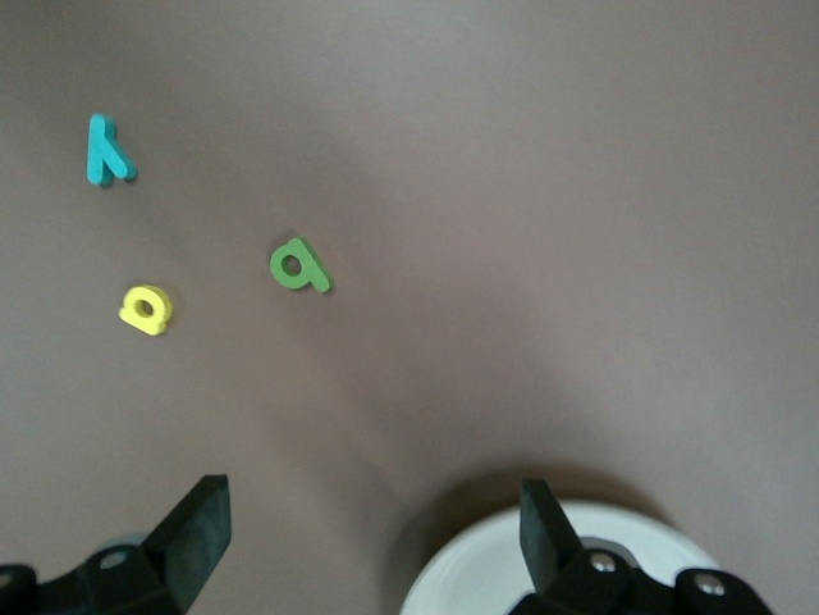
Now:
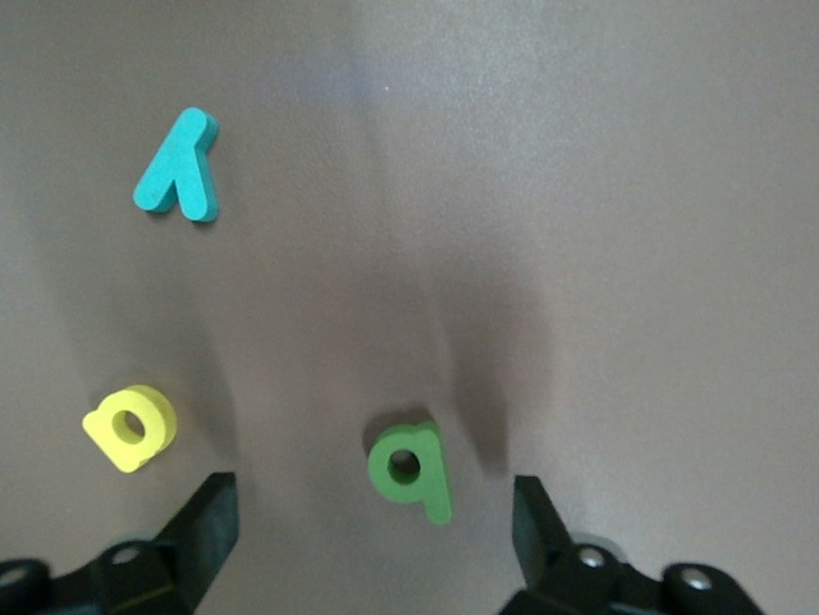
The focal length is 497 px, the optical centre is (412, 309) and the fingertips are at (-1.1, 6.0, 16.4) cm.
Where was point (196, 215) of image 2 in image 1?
[123, 174]
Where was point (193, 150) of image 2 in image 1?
[106, 139]
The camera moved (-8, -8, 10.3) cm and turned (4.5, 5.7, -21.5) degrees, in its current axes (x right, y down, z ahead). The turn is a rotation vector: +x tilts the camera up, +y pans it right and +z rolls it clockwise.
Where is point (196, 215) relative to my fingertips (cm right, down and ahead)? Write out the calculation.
In image 1: (123, 174)
Lens distortion: small
With the camera's turn undone = (123, 174) rotated by (-4.5, -5.7, 21.5) degrees = (129, 100)
Parallax in y = 100 - 215 = -115 px
Pixels from centre = 100 - 309 = -209 px
Depth = (focal length * move down - pixels from centre * move ahead) / parallax = (497 * (-8) - (-209) * 10.3) / (-115) = (-3976 - (-2152.7)) / (-115) = -1823.3 / (-115) = 15.9 cm
Right of the camera = (x - centre x) * depth / focal length = (196 - 412) * 15.9 / 497 = -6.9 cm
Down from the camera = (y - centre y) * depth / focal length = (215 - 309) * 15.9 / 497 = -3.0 cm
From the fingertips = (right, down, depth) - fingertips = (-6.9, -3.0, 15.9) - (-1.1, 6.0, 16.4) = (-5.8, -9.0, -0.5) cm
Between the fingers? no
